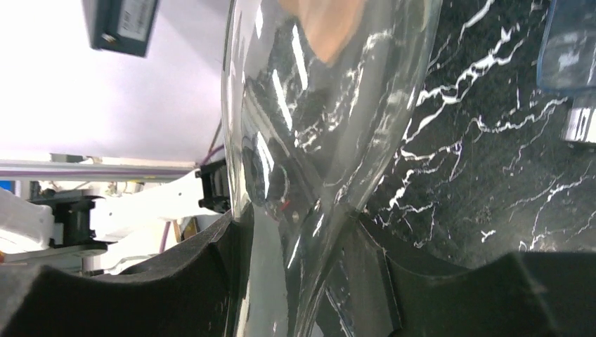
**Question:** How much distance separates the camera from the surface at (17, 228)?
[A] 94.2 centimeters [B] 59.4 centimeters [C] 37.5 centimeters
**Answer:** C

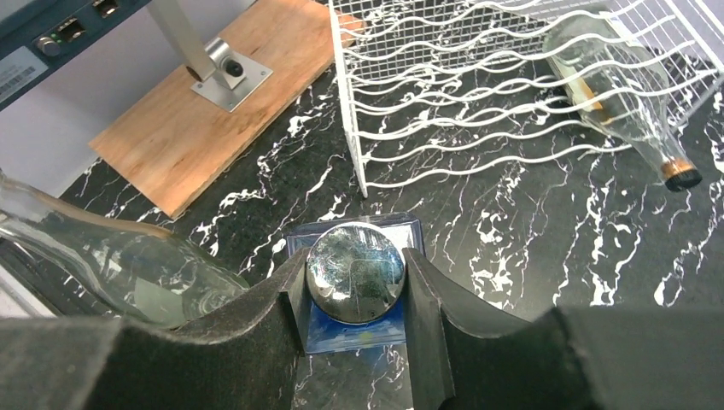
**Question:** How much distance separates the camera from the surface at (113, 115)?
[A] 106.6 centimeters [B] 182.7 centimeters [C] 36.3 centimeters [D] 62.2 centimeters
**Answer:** D

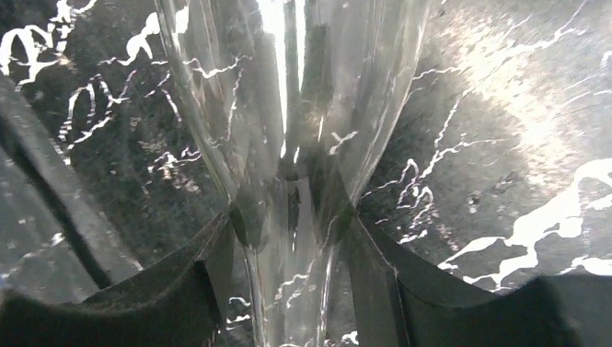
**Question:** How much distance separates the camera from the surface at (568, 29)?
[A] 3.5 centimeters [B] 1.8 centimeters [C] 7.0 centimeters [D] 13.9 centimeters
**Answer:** D

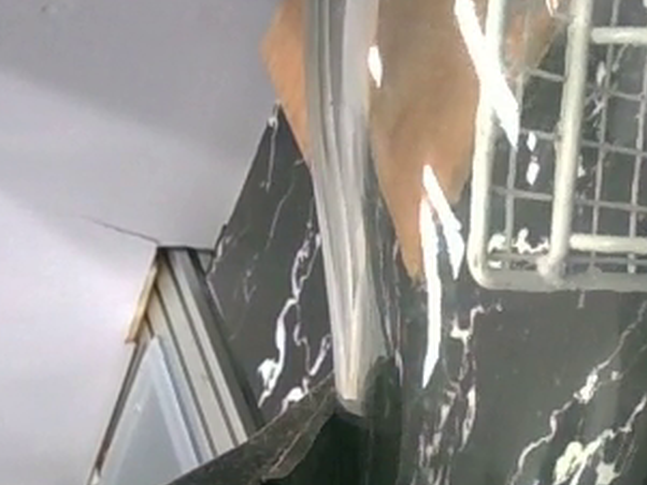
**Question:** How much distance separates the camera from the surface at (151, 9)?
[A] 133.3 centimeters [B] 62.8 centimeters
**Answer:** B

